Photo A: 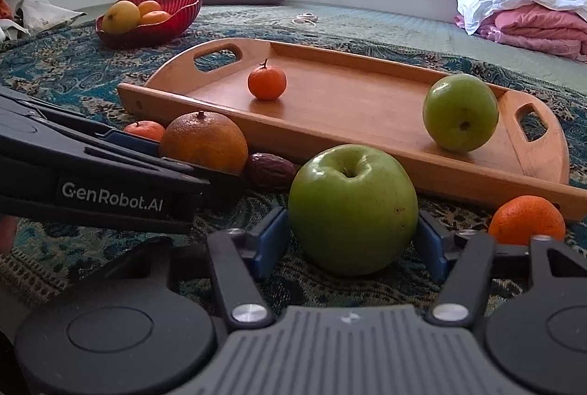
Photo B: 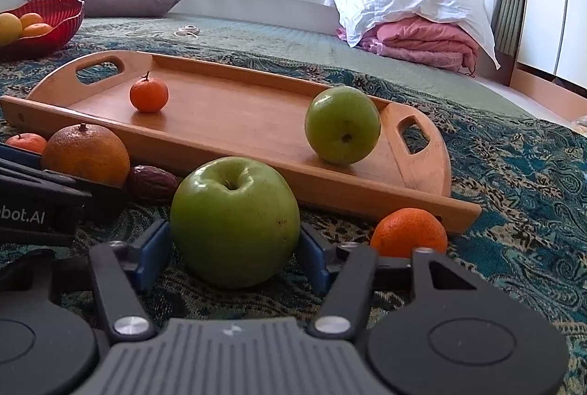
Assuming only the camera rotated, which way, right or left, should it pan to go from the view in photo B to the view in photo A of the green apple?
left
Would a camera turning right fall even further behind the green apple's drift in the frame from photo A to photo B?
yes
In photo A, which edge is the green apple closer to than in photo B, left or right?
right
